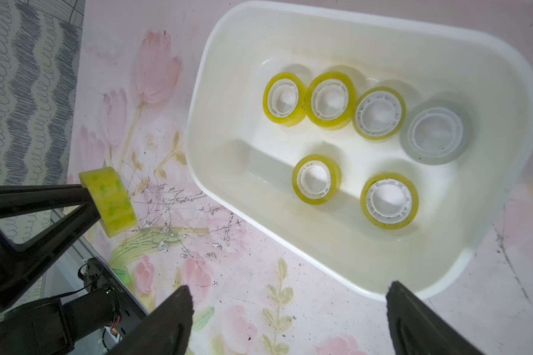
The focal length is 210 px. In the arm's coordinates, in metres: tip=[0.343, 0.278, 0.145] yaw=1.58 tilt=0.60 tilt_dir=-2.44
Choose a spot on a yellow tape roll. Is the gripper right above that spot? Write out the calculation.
Yellow tape roll: pixel (316, 174)
Spot straight below the gripper: (336, 233)
Gap right in the image ≈ -0.025 m
Gap up in the image ≈ 0.052 m
Image right, in the arm's axes = (cos(yaw), sin(yaw)) = (cos(1.58), sin(1.58)) = (-0.009, 1.000)
Image up, in the arm's axes = (-sin(yaw), cos(yaw)) = (-1.000, -0.009)
Move = gap right × image right + gap up × image up = -0.025 × (-0.009, 1.000) + 0.052 × (-1.000, -0.009) = (-0.052, -0.025) m
Goal = tip + move = (0.343, 0.278) + (-0.052, -0.025) = (0.291, 0.253) m
Distance to move = √((-0.052)² + (-0.025)²) = 0.058 m
Lined up (within 0.02 m)? 0.058 ≥ 0.02, so no
